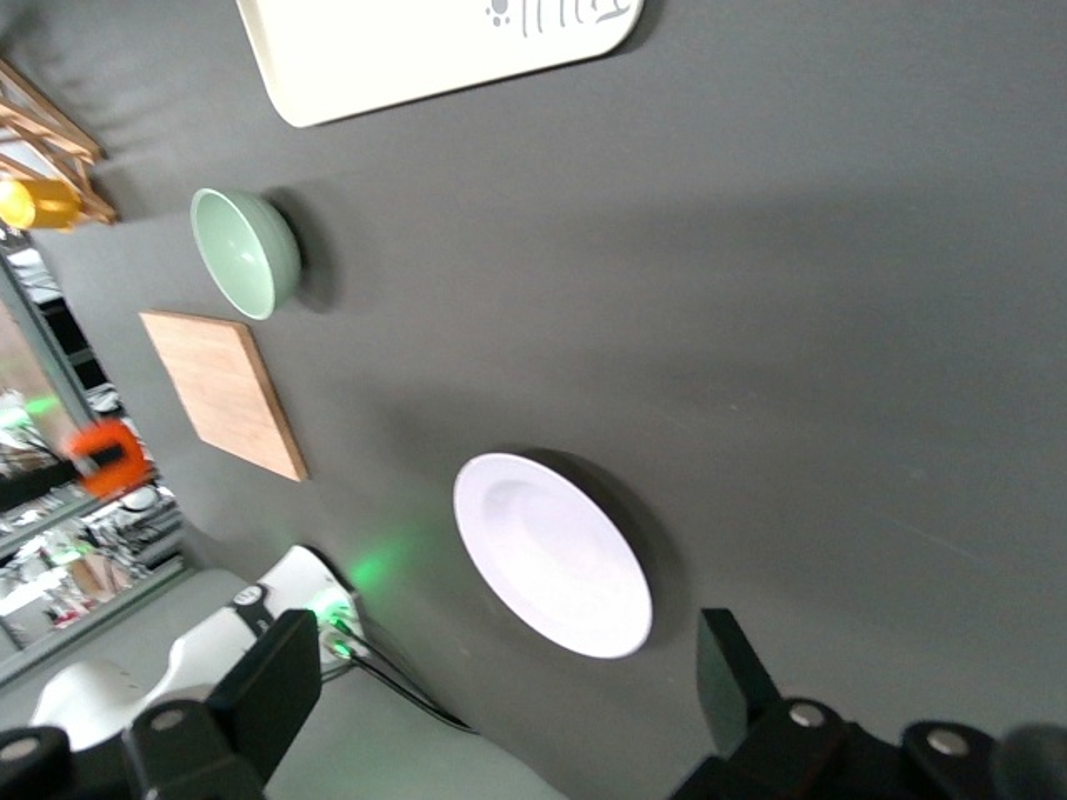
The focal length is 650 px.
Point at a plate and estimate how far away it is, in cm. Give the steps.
Position in the image: (542, 542)
Edge pixels: (468, 461), (636, 649)
Size in the image = √((636 − 468)² + (649 − 461)²) = 252 px
Physical size ≈ 22.1 cm
Distance = focal length × physical size / size in the image = 650 × 22.1 / 252 = 57.0 cm
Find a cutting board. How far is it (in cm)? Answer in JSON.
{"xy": [212, 362], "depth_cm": 93.2}
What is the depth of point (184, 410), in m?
1.17
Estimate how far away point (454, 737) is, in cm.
99.2
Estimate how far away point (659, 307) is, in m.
0.42
